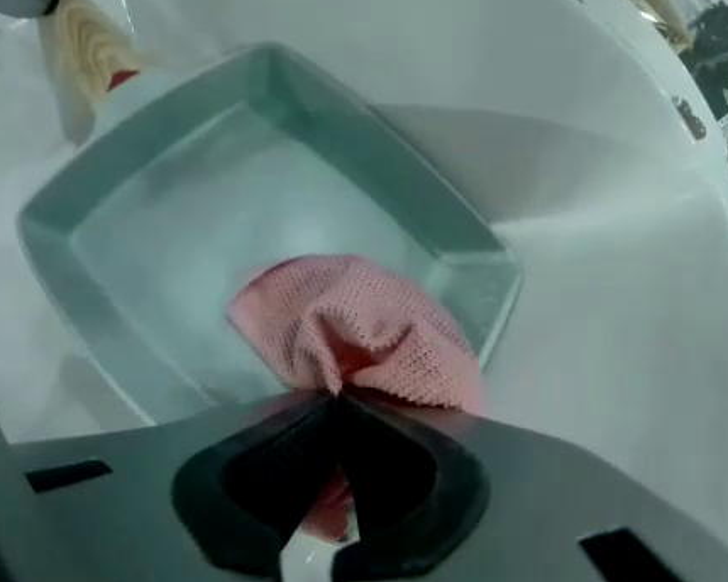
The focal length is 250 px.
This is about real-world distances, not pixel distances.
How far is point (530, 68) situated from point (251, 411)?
172 mm

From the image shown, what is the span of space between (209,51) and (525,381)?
0.277 meters

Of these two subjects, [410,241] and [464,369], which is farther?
[410,241]

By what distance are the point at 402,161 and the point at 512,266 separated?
86 mm

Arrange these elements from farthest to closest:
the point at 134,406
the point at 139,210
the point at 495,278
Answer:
the point at 495,278 > the point at 139,210 > the point at 134,406

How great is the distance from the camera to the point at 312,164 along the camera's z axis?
13.6 cm

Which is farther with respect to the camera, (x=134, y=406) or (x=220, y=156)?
(x=220, y=156)

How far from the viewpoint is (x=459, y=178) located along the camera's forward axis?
0.130m

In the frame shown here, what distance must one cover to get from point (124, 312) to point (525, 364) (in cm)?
19.2

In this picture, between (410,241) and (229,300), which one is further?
(410,241)

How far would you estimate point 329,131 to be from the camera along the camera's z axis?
0.436ft

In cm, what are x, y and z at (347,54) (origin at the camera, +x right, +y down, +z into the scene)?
(-0.6, -11.8, 9.7)

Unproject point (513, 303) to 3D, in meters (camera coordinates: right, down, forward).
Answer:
(0.082, 0.008, 0.131)

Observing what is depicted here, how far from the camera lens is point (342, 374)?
4.37 inches

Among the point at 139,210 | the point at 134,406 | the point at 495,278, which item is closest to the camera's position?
the point at 134,406

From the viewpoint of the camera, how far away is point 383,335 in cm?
10.4

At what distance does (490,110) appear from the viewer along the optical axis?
95mm

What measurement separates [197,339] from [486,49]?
180mm

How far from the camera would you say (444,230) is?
0.484ft

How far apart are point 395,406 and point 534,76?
145 mm

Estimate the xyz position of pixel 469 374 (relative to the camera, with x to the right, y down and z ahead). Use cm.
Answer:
(4.5, 3.6, 10.5)

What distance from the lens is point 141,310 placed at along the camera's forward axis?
96 mm

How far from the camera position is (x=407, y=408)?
0.312 feet
